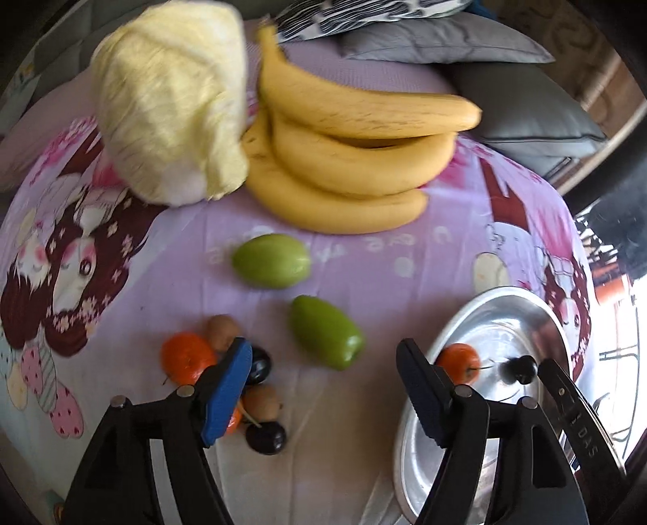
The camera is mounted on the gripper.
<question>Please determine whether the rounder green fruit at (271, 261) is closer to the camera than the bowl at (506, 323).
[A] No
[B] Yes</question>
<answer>B</answer>
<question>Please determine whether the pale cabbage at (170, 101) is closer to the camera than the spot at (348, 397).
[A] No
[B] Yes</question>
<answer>B</answer>
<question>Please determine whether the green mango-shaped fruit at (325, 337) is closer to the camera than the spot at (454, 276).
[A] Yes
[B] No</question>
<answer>A</answer>
